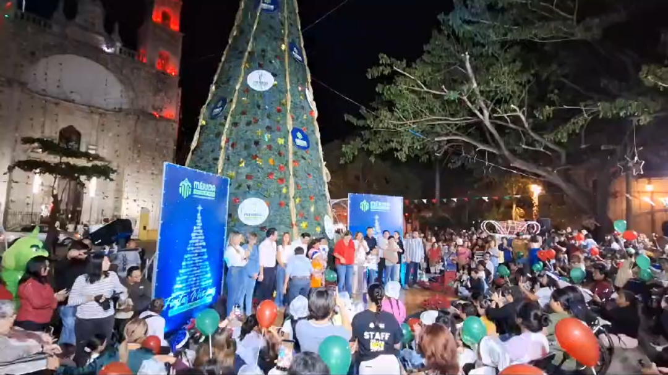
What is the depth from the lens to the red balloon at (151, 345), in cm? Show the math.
Opposite edges: (141, 344), (161, 344)
Real span parallel to the image plane ≈ 16.3 cm
Span in pixels = 161 - 141 = 20 px
Focal length ≈ 440 px
Distance from the camera = focal length × real span / span in pixels = 440 × 16.3 / 20 = 358.6 cm
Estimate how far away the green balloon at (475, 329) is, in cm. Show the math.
Opposite edges: (473, 315), (473, 346)
Real span parallel to the image plane ≈ 27.5 cm
Span in pixels = 346 - 315 = 31 px
Distance from the camera = focal length × real span / span in pixels = 440 × 27.5 / 31 = 390.3 cm
